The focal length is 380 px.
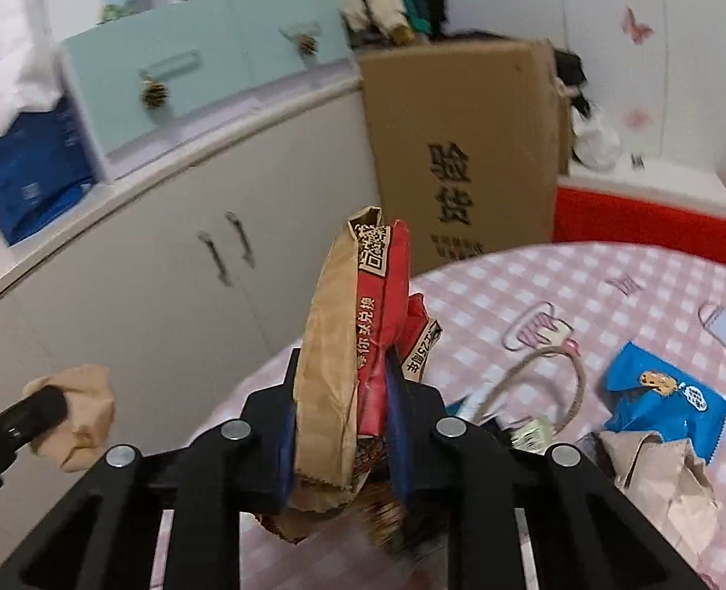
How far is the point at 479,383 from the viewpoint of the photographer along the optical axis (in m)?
0.224

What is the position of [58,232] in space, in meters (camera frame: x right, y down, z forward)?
(-0.458, -0.084, 0.434)

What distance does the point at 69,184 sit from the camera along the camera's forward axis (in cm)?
54.5

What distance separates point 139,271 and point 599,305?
0.638m

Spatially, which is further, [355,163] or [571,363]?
[355,163]

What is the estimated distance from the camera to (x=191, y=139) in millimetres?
672

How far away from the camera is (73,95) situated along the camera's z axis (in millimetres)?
452

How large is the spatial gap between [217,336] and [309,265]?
0.292 meters

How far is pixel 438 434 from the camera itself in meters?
0.080

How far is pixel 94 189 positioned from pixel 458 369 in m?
0.713

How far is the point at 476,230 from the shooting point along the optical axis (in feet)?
3.120

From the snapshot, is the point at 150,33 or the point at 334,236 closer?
the point at 150,33

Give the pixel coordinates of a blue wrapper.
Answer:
(662, 399)

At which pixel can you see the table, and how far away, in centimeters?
[650, 263], 26.3 centimeters

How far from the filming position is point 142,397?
2.025 feet

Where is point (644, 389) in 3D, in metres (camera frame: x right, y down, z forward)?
(0.152, 0.055, 0.160)

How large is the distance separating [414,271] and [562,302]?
91.1 centimetres

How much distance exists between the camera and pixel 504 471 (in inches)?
2.65

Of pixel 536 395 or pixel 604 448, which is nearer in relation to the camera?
pixel 604 448
